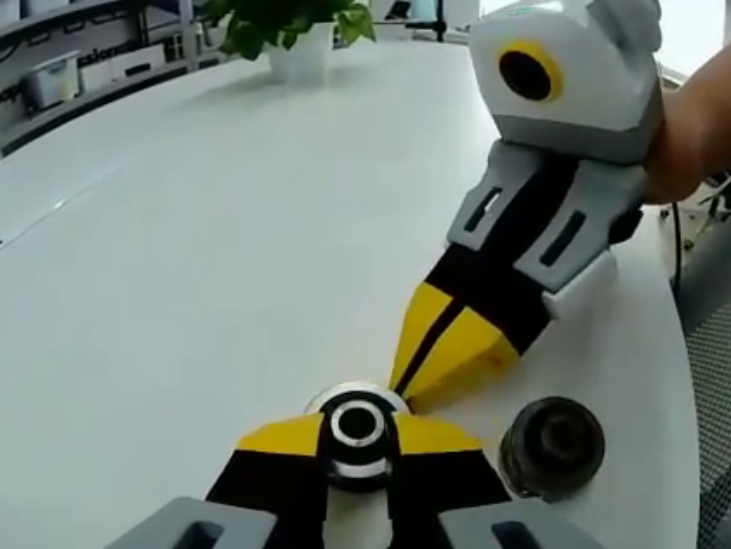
The z-distance from the camera to the wheel at (x=355, y=423) is 0.128 m.
The difference in camera distance, the spot at (x=433, y=47) minus the spot at (x=304, y=357), is 1.110 m.
Going straight from the wheel at (x=355, y=423) to the spot at (x=332, y=494) covers 0.031 m.
Seen from the camera, the spot at (x=202, y=148) lies at a depth of 0.400 m.
